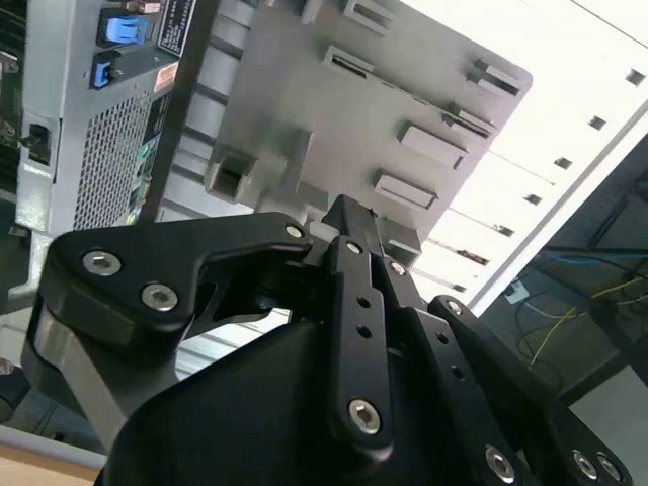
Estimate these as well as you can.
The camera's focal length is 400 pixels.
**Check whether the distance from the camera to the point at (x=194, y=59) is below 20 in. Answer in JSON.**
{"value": true}

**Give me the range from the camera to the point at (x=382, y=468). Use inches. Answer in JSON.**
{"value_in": 2.6}

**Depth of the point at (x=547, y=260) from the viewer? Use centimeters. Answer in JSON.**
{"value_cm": 130.4}

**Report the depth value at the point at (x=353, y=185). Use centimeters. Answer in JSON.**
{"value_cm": 36.4}

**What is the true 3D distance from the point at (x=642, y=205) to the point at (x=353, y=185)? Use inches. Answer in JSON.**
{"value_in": 49.9}

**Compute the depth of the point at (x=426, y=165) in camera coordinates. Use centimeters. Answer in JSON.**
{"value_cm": 34.9}

